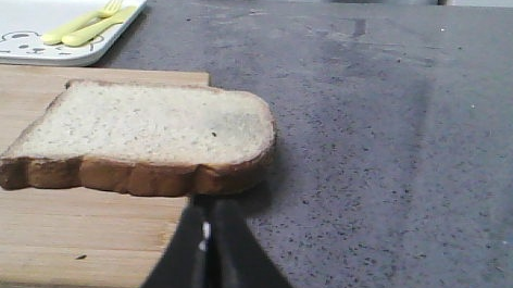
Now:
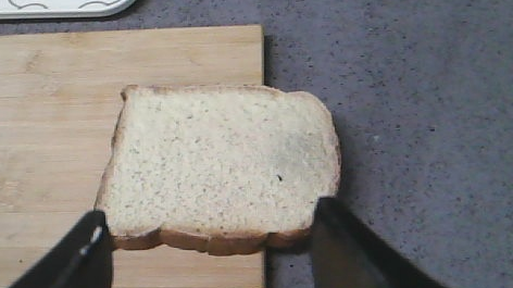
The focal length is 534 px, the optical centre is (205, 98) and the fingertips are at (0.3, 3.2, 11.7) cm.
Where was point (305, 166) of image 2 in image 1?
[241, 130]
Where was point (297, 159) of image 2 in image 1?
[233, 126]
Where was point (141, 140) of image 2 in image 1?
[78, 108]
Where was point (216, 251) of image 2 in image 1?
[139, 189]
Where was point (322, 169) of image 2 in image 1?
[257, 133]
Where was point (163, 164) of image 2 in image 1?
[96, 121]
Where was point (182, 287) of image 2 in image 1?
[93, 215]
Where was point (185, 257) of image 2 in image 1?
[103, 196]
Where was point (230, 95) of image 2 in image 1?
[173, 89]
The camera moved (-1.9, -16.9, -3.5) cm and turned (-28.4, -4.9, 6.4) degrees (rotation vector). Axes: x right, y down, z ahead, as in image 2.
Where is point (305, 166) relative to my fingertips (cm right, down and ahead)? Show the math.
Match in image 1: (241, 130)
Lens distortion: small
Corrected for the turn = (241, 130) rotated by (28.4, 4.9, -6.4) degrees = (282, -159)
Disparity in y = -159 − 166 = -325 px
Pixels from centre = -159 − 98 = -257 px
Depth = (focal length × move down − pixels from centre × move ahead) ÷ disparity = (534 × (-16.9) − (-257) × (-3.5)) ÷ (-325) = (-9024.6 − 899.5) ÷ (-325) = -9924.1 ÷ (-325) = 30.5 cm
Right of the camera = (x − centre x) × depth ÷ focal length = (305 − 205) × 30.5 ÷ 534 = 5.7 cm
Down from the camera = (y − centre y) × depth ÷ focal length = (166 − 98) × 30.5 ÷ 534 = 3.9 cm
From the fingertips = (right, down, depth) − fingertips = (5.7, 3.9, 30.5) − (0.3, 3.2, 11.7) = (5.4, 0.7, 18.8) cm
Between the fingers? no
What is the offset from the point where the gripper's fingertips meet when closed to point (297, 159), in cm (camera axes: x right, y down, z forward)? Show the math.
Match in image 1: (233, 126)
Lens distortion: small
Corrected for the turn = (233, 126) rotated by (28.4, 4.9, -6.4) degrees = (273, -163)
Disparity in y = -163 − 159 = -322 px
Pixels from centre = -163 − 98 = -261 px
Depth = (focal length × move down − pixels from centre × move ahead) ÷ disparity = (534 × (-16.9) − (-261) × (-3.5)) ÷ (-322) = (-9024.6 − 913.5) ÷ (-322) = -9938.1 ÷ (-322) = 30.9 cm
Right of the camera = (x − centre x) × depth ÷ focal length = (297 − 205) × 30.9 ÷ 534 = 5.3 cm
Down from the camera = (y − centre y) × depth ÷ focal length = (159 − 98) × 30.9 ÷ 534 = 3.5 cm
From the fingertips = (right, down, depth) − fingertips = (5.3, 3.5, 30.9) − (0.3, 3.2, 11.7) = (5.0, 0.3, 19.2) cm
Between the fingers? no
